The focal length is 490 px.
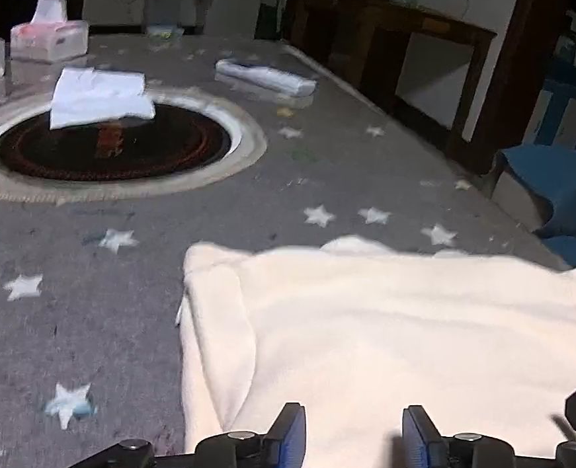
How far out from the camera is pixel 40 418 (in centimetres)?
17.5

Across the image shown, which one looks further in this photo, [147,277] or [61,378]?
[147,277]

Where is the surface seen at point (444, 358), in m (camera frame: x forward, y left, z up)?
(0.209, -0.070, -0.056)

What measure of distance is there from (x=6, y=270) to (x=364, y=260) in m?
0.208

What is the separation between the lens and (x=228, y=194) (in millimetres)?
367

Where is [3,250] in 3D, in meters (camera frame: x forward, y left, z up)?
(0.267, 0.176, -0.005)

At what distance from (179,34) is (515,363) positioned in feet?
3.014

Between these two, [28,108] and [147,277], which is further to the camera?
[28,108]

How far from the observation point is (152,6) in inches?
165.63

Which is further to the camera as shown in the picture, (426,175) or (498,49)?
(498,49)

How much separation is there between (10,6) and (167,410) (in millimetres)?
4835

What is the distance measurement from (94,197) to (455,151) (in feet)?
8.256

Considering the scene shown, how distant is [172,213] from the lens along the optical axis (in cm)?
33.3

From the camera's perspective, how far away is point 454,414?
0.588 feet

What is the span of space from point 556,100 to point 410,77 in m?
0.939

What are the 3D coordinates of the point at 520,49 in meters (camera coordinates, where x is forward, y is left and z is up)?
(2.148, -1.117, 0.964)

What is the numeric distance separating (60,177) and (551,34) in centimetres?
256.4

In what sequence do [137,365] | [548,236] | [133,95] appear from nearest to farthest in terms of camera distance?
[137,365], [133,95], [548,236]

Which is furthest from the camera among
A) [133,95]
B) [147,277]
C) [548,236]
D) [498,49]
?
[498,49]

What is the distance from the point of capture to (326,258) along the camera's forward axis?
0.265 m

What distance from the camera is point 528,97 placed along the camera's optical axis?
2.343m

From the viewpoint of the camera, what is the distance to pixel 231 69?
2.282ft

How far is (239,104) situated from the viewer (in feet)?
1.902
